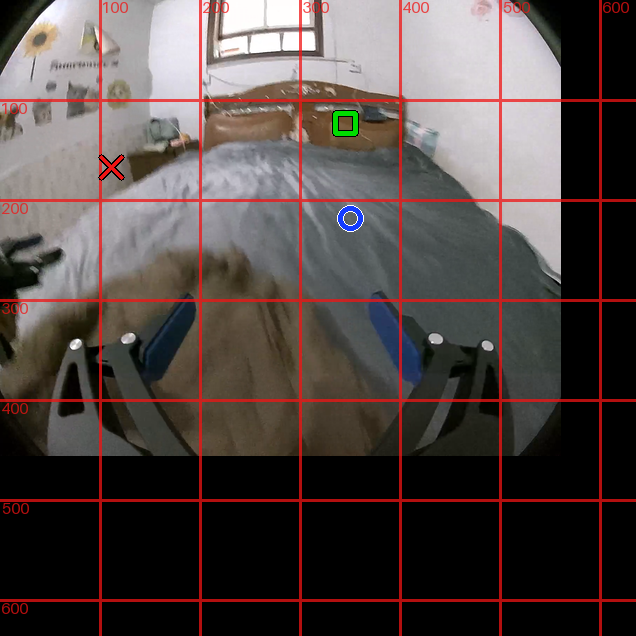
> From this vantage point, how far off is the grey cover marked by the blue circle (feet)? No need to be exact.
2
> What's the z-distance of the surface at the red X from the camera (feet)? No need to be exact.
5
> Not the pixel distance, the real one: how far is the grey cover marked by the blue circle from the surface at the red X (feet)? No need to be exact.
6
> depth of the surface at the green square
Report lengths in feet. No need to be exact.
5
